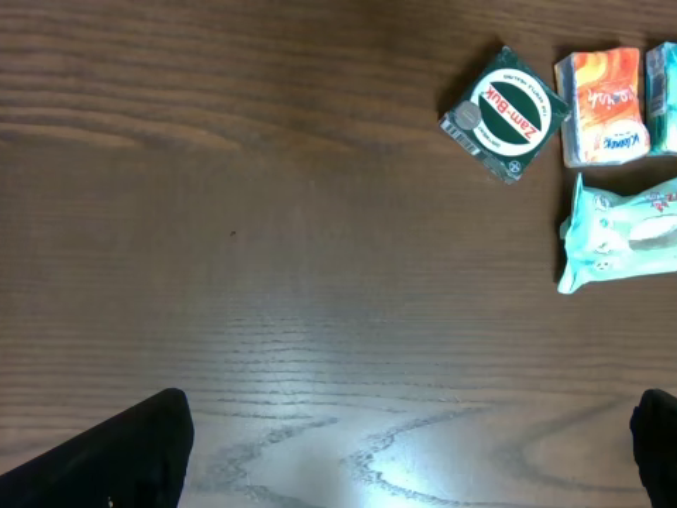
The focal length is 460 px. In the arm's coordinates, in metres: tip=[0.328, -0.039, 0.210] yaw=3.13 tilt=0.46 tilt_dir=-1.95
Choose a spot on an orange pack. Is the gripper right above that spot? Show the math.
Orange pack: at (597, 76)
Spot straight below the gripper: (349, 296)
Offset right in the picture ≈ 0.158 m
Offset up in the picture ≈ 0.147 m
Picture right, in the arm's axes = (cos(yaw), sin(yaw)) = (cos(3.13), sin(3.13)) = (-1.000, 0.012)
Picture up, in the arm's axes = (-sin(yaw), cos(yaw)) = (-0.012, -1.000)
Move = offset right × picture right + offset up × picture up = 0.158 × (-1.000, 0.012) + 0.147 × (-0.012, -1.000) = (-0.160, -0.145) m
New position = tip + move = (0.328, -0.039) + (-0.160, -0.145) = (0.168, -0.184) m
Distance to move = √((-0.160)² + (-0.145)²) = 0.216 m
Lined up (within 0.02 m)? 0.216 ≥ 0.02, so no
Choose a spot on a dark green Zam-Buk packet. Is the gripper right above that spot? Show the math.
Dark green Zam-Buk packet: at (509, 113)
Spot straight below the gripper: (349, 296)
Offset right in the picture ≈ 0.101 m
Offset up in the picture ≈ 0.121 m
Picture right, in the arm's axes = (cos(yaw), sin(yaw)) = (cos(3.13), sin(3.13)) = (-1.000, 0.012)
Picture up, in the arm's axes = (-sin(yaw), cos(yaw)) = (-0.012, -1.000)
Move = offset right × picture right + offset up × picture up = 0.101 × (-1.000, 0.012) + 0.121 × (-0.012, -1.000) = (-0.102, -0.120) m
New position = tip + move = (0.328, -0.039) + (-0.102, -0.120) = (0.226, -0.159) m
Distance to move = √((-0.102)² + (-0.120)²) = 0.157 m
Lined up (within 0.02 m)? 0.157 ≥ 0.02, so no
